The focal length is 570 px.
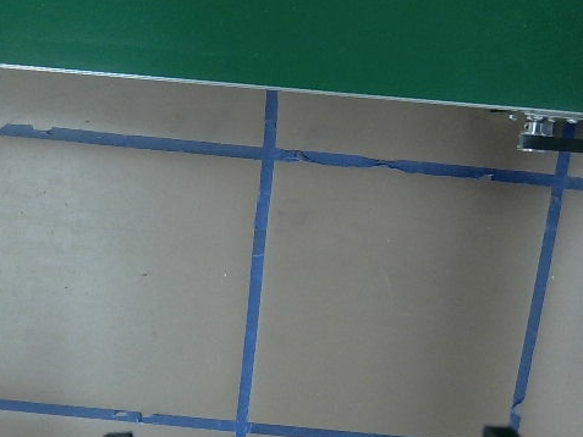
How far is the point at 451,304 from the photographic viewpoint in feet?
1.599

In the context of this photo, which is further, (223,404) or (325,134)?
(223,404)

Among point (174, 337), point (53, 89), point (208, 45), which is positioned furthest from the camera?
point (174, 337)

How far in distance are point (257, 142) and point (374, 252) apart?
133mm

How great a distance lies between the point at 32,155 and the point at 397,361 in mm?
352

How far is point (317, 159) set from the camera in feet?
1.524

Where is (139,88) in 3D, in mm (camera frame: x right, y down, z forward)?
(-120, -104, 450)

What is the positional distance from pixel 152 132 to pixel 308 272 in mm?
173

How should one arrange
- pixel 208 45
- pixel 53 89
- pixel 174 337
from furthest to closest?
pixel 174 337
pixel 53 89
pixel 208 45

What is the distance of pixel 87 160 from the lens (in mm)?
456

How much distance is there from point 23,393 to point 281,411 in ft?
0.745

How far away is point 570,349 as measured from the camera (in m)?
0.498

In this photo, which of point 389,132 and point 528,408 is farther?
point 528,408

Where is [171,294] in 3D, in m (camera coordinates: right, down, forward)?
(-0.101, 0.065, 0.476)

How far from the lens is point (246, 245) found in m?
0.472

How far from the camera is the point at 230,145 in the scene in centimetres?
46.0

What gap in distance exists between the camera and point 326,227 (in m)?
0.473

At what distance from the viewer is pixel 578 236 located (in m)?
0.483

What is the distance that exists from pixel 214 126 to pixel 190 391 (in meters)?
0.229

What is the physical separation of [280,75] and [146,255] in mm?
192

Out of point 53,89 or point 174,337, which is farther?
point 174,337

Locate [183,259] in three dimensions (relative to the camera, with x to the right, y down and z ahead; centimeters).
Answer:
(-9.0, 3.4, 47.2)

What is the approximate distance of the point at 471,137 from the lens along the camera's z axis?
0.467 metres
